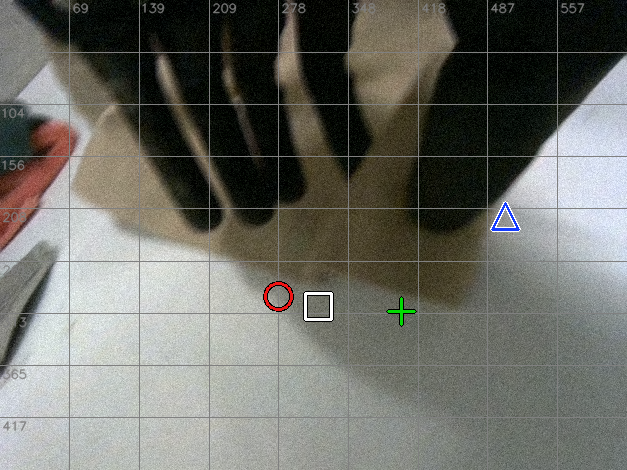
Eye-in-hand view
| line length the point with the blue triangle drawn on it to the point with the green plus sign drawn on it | 44 mm |
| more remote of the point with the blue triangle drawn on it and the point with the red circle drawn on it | the point with the red circle drawn on it |
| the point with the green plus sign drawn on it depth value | 120 mm |
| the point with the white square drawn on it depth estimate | 133 mm |
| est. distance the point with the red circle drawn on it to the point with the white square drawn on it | 18 mm |
